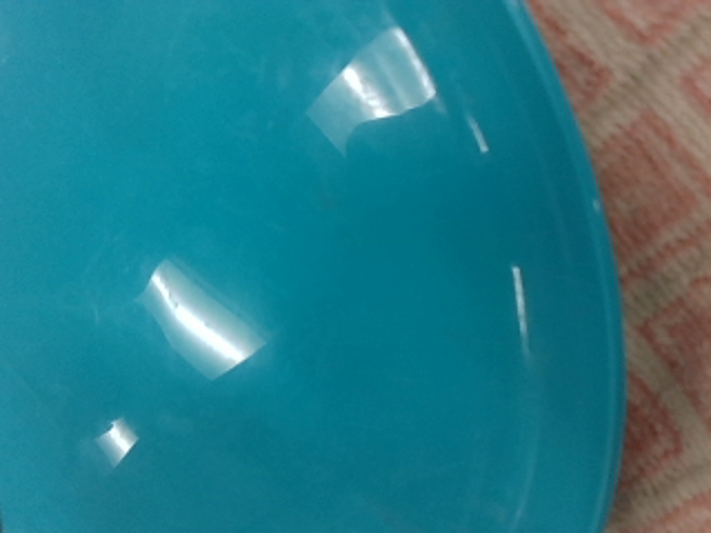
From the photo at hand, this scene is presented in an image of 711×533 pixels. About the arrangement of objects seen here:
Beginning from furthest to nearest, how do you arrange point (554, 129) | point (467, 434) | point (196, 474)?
point (196, 474) > point (467, 434) > point (554, 129)

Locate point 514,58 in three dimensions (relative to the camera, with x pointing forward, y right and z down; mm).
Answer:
(74, 16, -22)

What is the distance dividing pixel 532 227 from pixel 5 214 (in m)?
0.088

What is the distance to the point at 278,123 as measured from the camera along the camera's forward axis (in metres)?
0.094

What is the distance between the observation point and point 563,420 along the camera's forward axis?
84 millimetres

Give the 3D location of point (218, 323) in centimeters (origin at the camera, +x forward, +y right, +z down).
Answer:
(10.6, -2.3, 0.9)

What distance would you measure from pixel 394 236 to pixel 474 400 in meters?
0.025

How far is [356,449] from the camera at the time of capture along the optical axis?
0.102 m

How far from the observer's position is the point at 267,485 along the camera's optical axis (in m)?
0.110

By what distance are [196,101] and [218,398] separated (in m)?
0.046

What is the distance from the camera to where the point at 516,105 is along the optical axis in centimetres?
7.6

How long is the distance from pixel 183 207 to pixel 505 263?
50 millimetres

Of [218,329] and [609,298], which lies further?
[218,329]

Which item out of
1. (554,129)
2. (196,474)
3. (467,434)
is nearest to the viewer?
(554,129)

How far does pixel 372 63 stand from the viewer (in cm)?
8.6

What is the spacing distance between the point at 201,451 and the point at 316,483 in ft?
0.069

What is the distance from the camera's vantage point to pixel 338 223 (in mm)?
94

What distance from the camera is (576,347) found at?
0.263 ft

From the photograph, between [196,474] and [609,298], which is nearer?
[609,298]

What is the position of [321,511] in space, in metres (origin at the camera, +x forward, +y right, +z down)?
(0.107, -0.007, 0.039)

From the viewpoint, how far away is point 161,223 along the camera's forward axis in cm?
10.6

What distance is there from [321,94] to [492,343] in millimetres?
40

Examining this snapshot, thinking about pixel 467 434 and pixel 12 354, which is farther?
pixel 12 354
